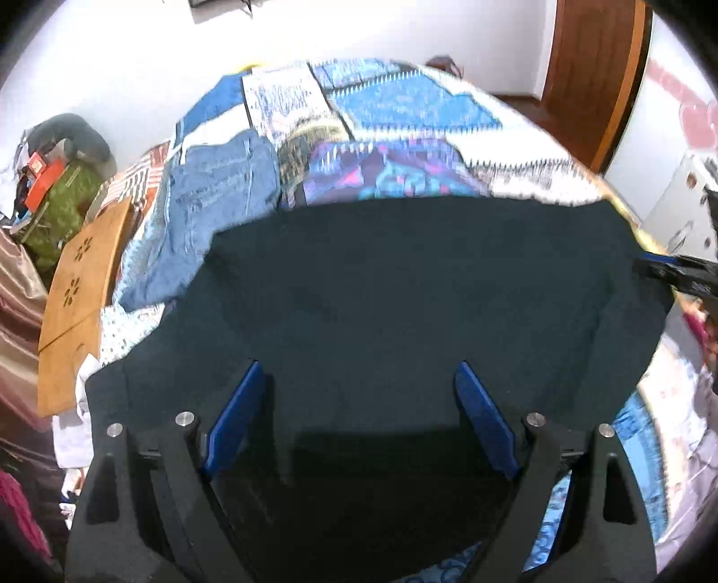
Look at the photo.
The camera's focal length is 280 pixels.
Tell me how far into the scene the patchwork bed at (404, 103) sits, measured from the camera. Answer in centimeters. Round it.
Approx. 40 centimeters.
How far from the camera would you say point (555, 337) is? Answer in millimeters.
Approx. 121 millimeters.
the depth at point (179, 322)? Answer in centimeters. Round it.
Approx. 17 centimeters.
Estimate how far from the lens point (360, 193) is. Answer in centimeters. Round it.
Approx. 24 centimeters.
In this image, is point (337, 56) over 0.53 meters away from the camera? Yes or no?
Yes.
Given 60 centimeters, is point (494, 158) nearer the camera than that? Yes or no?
Yes.
